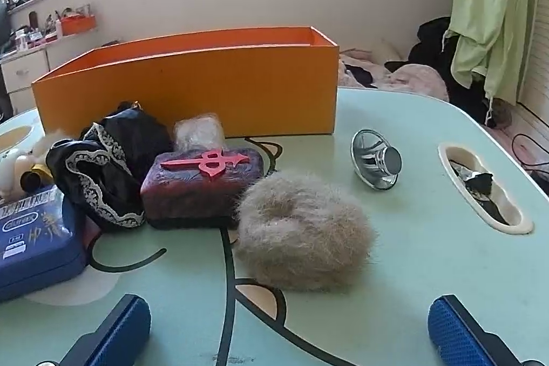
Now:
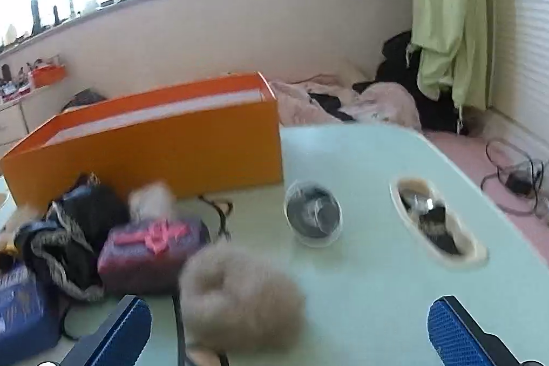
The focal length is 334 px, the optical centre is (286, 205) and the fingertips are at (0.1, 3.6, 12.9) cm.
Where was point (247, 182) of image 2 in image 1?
[296, 129]
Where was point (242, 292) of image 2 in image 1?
[316, 219]
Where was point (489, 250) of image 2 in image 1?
[533, 222]
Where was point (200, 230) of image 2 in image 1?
[258, 161]
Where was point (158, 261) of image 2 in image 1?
[212, 187]
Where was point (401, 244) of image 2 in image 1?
[452, 203]
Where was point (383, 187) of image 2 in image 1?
[431, 151]
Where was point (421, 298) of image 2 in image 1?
[475, 255]
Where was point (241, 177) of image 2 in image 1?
[292, 122]
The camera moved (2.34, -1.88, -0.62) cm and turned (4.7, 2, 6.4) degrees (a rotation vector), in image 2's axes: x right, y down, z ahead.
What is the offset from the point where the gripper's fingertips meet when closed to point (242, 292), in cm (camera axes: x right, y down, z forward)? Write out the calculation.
Same point in image 1: (316, 219)
Lens distortion: small
Without the rotation = (316, 219) rotated by (-4.7, -2, -6.4) degrees = (307, 244)
Shift in x = 307 - 242 = 65 px
Pixels from centre = 307 - 286 = 21 px
Depth = (focal length * move right - pixels from centre * move ahead) / shift = (334 * 2.34 - 21 * (-0.62)) / 65 = (781.56 - (-13.02)) / 65 = 794.58 / 65 = 12.2 cm
Right of the camera = (x - centre x) * depth / focal length = (242 - 286) * 12.2 / 334 = -1.6 cm
Down from the camera = (y - centre y) * depth / focal length = (292 - 205) * 12.2 / 334 = 3.2 cm
From the fingertips = (right, down, depth) - fingertips = (-1.6, 3.2, 12.2) - (0.1, 3.6, 12.9) = (-1.7, -0.4, -0.7) cm
Between the fingers? yes
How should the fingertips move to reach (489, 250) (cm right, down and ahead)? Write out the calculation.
Same point in image 1: (533, 222)
Lens distortion: too large to triangulate
Estimated depth ≈ 16.6 cm
Right of the camera ≈ 11.8 cm
Down from the camera ≈ 2.6 cm
From the fingertips = (right, down, depth) - fingertips = (11.8, 2.6, 16.6) - (0.1, 3.6, 12.9) = (11.7, -1.0, 3.7) cm
Between the fingers? no
